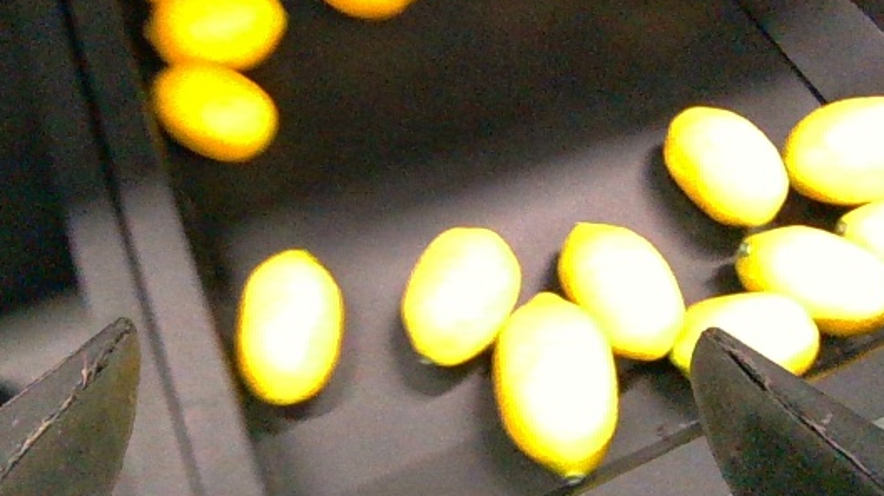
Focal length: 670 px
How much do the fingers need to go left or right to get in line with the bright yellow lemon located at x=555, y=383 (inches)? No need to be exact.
3 inches to the right
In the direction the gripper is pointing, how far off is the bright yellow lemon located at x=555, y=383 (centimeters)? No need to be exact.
15 centimeters
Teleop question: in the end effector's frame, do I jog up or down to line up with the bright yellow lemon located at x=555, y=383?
down
